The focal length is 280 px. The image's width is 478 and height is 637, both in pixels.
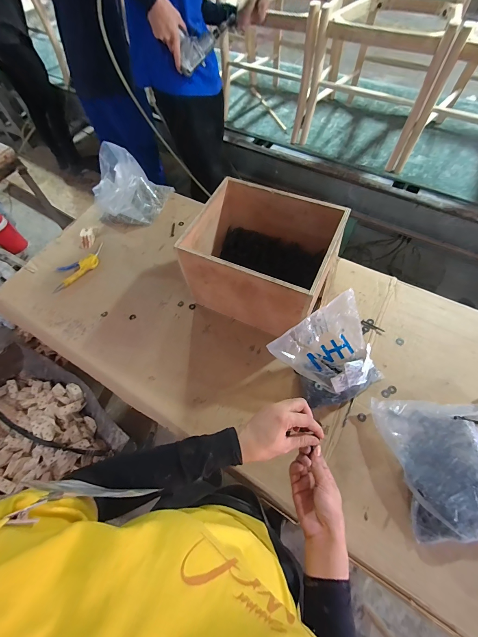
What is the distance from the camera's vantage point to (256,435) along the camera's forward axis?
1.335 ft

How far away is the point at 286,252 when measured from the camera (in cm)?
77.0

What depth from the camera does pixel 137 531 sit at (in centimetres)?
22.6

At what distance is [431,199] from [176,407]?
1289mm

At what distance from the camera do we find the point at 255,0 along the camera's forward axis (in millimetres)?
1001

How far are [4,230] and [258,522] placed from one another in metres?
2.41

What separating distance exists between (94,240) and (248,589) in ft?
3.27

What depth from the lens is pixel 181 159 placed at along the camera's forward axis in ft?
3.88

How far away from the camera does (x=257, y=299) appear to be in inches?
25.11

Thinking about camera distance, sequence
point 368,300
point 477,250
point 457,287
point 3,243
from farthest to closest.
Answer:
point 3,243 → point 457,287 → point 477,250 → point 368,300

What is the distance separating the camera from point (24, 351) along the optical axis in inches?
59.53

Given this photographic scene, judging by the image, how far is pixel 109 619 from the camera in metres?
0.17

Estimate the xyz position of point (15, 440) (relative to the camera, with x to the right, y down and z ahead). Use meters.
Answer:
(-1.109, 0.606, 1.367)

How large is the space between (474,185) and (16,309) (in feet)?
5.91

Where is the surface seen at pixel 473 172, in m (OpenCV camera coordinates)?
(1.047, -0.653, 1.230)

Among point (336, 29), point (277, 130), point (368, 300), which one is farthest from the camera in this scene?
point (277, 130)

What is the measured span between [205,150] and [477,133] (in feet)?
4.67

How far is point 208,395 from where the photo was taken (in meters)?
0.67

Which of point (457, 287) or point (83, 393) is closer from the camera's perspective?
point (83, 393)

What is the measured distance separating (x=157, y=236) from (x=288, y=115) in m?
1.13

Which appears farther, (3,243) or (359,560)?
(3,243)

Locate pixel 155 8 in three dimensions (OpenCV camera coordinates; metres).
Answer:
(-0.246, -0.909, 0.807)

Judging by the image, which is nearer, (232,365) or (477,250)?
(232,365)
